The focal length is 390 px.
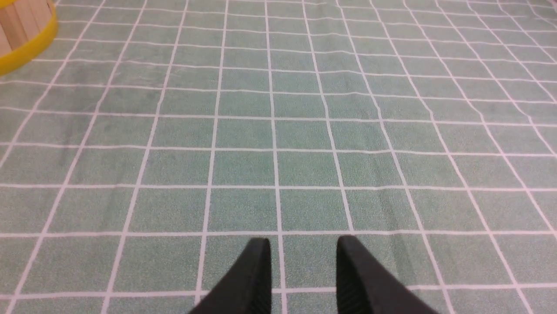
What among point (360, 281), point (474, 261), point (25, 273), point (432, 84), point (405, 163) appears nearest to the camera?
point (360, 281)

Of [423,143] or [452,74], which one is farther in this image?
[452,74]

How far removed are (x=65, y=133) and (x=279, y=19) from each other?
0.28 meters

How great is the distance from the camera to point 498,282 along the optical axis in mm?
243

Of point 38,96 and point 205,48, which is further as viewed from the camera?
point 205,48

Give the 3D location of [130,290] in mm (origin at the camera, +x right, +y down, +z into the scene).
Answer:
(-87, 70, 221)

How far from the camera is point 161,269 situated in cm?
23.1

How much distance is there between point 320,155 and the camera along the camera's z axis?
0.31 meters

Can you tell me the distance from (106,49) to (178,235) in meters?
0.24

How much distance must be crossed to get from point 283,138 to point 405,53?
20.6 centimetres

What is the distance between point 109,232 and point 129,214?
0.054 ft

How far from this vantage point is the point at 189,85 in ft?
1.20

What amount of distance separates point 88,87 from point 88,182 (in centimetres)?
11.7

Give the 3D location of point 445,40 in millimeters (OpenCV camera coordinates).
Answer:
(188, -147, 472)

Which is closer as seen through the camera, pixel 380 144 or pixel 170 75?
pixel 380 144

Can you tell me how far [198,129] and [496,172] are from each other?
240mm

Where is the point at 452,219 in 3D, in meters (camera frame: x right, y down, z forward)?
(0.115, 0.038, 0.275)

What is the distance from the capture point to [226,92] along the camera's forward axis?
0.36m

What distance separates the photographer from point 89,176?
27.7 centimetres

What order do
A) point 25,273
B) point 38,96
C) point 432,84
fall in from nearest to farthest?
point 25,273, point 38,96, point 432,84

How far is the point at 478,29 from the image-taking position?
0.50m

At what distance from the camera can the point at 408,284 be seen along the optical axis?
236mm

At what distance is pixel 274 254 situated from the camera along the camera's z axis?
0.799 feet
